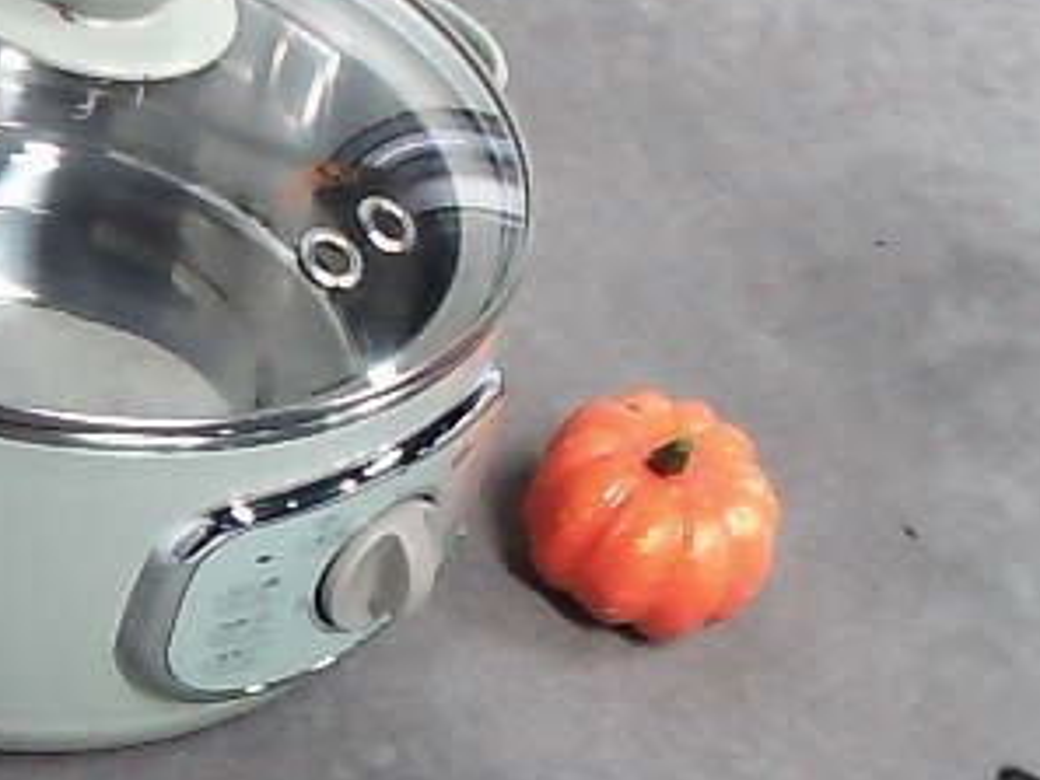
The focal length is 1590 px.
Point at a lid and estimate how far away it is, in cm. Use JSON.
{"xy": [8, 124], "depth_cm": 45.4}
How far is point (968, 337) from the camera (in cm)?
69.7
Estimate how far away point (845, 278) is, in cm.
70.0
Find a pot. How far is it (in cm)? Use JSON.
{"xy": [22, 236], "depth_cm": 49.6}
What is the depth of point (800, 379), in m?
0.641
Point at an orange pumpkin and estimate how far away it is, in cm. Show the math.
Location: (653, 508)
Edges: (543, 457), (769, 570)
Size in pixels = sqrt((769 - 543)**2 + (570 - 457)**2) = 253 px
Actual size ~ 8.0 cm
Depth = focal length * actual size / size in pixels = 1590 * 8.0 / 253 = 50.3 cm
